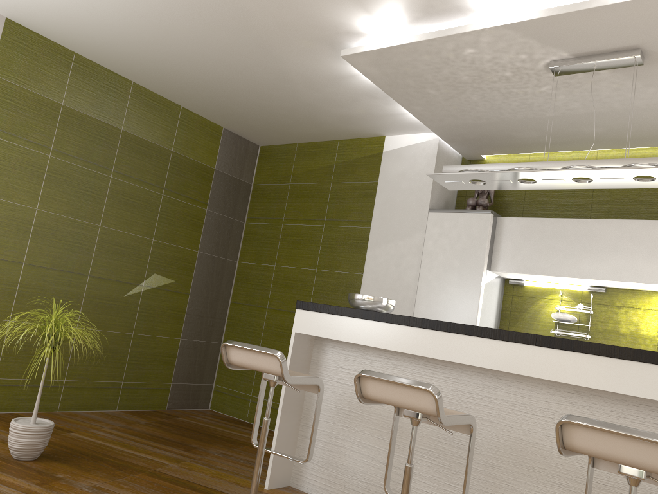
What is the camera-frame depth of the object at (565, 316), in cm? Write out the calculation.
Edge pixels: (551, 316), (576, 318)
Actual size across the line of sight ≈ 19.1 cm
Size in pixels = √((576 − 551)² + (318 − 316)²) = 25 px
Focal length ≈ 570 px
Depth = focal length × actual size ÷ size in pixels = 570 × 19.1 ÷ 25 = 435.5 cm
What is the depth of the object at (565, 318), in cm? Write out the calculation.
Edge pixels: (551, 315), (577, 320)
Actual size across the line of sight ≈ 19.9 cm
Size in pixels = √((577 − 551)² + (320 − 315)²) = 26 px
Depth = focal length × actual size ÷ size in pixels = 570 × 19.9 ÷ 26 = 436.3 cm
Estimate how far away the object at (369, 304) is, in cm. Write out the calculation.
Edge pixels: (348, 299), (394, 306)
Actual size across the line of sight ≈ 29.9 cm
Size in pixels = √((394 − 348)² + (306 − 299)²) = 47 px
Depth = focal length × actual size ÷ size in pixels = 570 × 29.9 ÷ 47 = 362.6 cm
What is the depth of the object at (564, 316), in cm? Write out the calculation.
Edge pixels: (551, 315), (577, 318)
Actual size across the line of sight ≈ 19.3 cm
Size in pixels = √((577 − 551)² + (318 − 315)²) = 26 px
Depth = focal length × actual size ÷ size in pixels = 570 × 19.3 ÷ 26 = 423.1 cm
